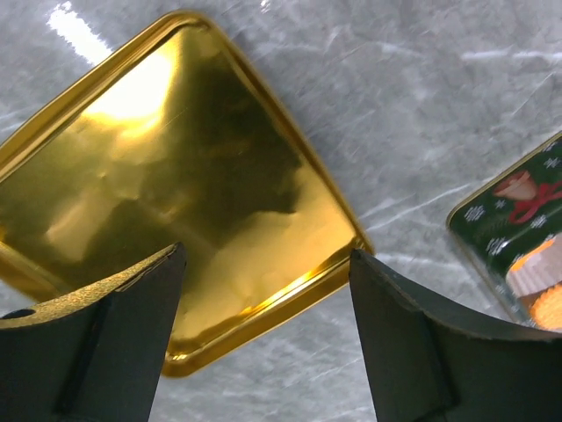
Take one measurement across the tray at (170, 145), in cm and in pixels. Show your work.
True size ≈ 18.0 cm
Opposite edges: (65, 91), (253, 338)
Size in the image = √((253 − 65)² + (338 − 91)²) = 310 px
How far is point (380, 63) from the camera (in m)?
0.17
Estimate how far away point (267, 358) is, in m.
0.27
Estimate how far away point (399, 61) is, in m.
0.17
